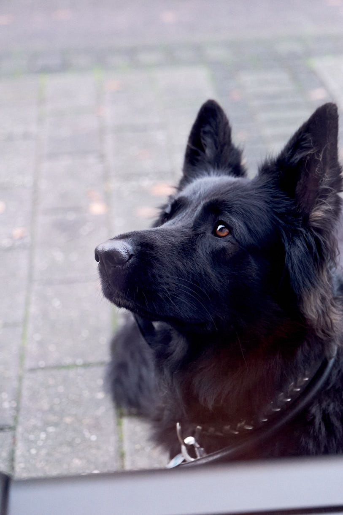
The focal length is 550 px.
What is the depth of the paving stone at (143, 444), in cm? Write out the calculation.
Edge pixels: (135, 418), (135, 469)
Physical size ≈ 23.4 cm
Size in pixels = 469 - 418 = 51 px
Distance = focal length · physical size / size in pixels = 550 · 23.4 / 51 = 252.4 cm
